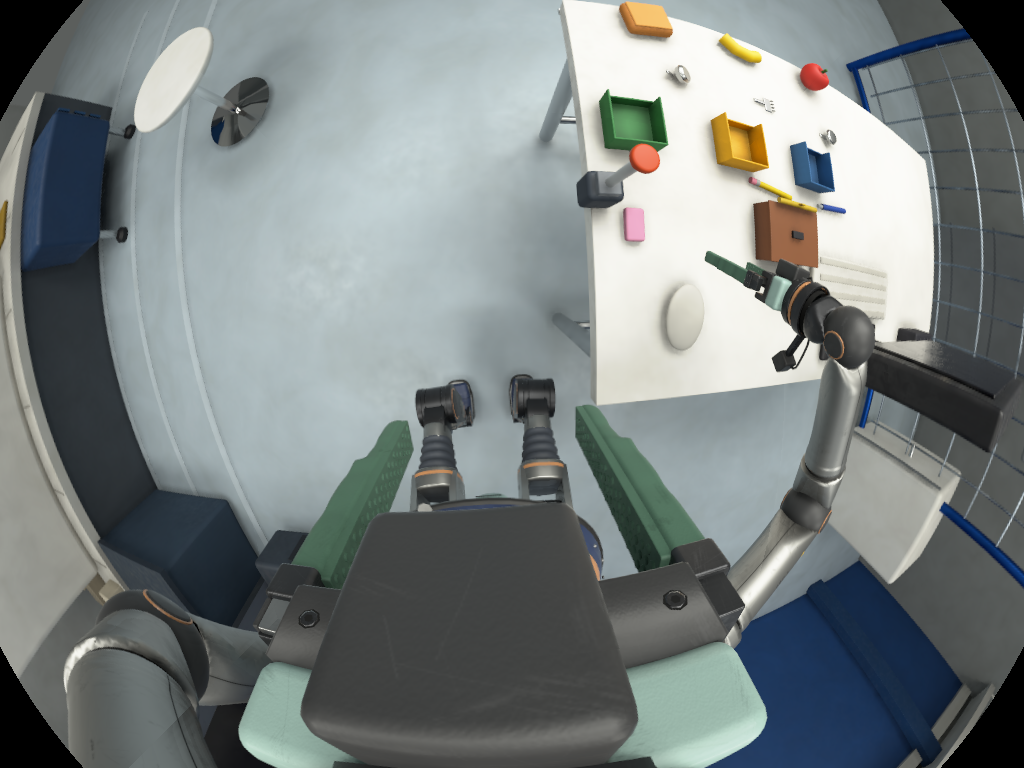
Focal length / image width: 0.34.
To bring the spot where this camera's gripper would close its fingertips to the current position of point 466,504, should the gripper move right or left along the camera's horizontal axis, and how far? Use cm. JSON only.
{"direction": "left", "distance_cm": 5.6}

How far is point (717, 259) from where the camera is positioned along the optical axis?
0.41m

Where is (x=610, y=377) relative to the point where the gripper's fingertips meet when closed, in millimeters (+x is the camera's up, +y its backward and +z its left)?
(34, -461, -193)

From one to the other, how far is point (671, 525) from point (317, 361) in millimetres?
1531

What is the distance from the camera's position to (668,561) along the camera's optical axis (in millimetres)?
71

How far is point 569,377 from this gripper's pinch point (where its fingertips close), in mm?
1265

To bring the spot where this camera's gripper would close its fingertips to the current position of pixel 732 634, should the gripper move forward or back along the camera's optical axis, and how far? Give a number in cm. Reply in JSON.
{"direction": "forward", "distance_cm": 10.6}

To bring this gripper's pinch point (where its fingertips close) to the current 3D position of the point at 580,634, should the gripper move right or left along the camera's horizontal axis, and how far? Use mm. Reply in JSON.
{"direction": "right", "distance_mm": 16}

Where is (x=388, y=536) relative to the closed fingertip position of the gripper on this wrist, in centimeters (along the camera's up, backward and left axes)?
(0.1, 12.5, 0.7)

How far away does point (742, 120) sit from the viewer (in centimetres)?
46.2

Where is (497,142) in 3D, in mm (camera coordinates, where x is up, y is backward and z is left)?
(915, -1094, 55)

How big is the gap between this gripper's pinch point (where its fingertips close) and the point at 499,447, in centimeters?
135.1

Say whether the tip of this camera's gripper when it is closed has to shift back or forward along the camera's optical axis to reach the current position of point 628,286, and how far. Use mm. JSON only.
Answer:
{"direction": "forward", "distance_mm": 408}

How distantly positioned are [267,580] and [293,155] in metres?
2.05

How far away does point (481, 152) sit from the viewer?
3.626 feet

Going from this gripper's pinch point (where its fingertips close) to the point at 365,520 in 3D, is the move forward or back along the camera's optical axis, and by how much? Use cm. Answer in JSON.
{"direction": "back", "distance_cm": 7.1}

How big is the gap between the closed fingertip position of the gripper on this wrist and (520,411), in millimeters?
765

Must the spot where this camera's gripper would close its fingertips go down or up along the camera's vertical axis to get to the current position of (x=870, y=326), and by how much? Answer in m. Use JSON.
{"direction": "up", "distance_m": 0.080}

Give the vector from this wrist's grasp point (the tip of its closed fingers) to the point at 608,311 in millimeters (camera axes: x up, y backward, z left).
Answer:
(150, -421, -180)

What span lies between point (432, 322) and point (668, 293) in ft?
3.09
